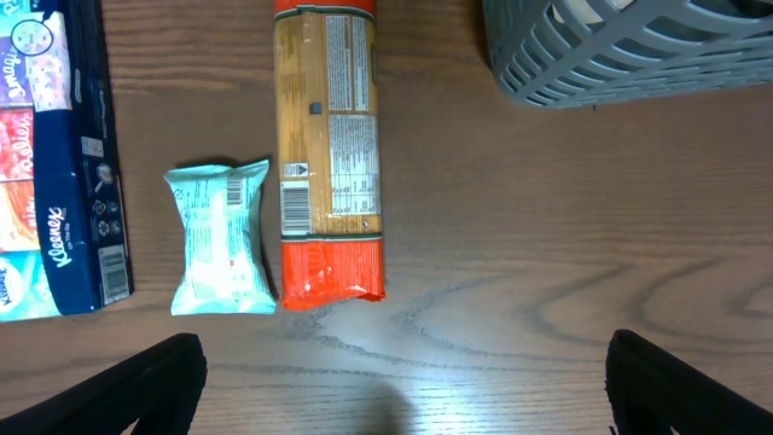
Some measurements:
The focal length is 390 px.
- If the blue Kleenex pack and the teal packet at column 222, row 236 traded places in a tray, with the teal packet at column 222, row 236 moving to where the blue Kleenex pack is, which way in the image would the teal packet at column 222, row 236 move, left or right?
= left
- Assuming grippers parked at each side edge of the image and the closer one picks things up, will the right gripper pick up the blue Kleenex pack?
= no
- Would the horizontal pixel coordinate of the centre be smaller than that of the teal packet at column 222, row 236?
= no
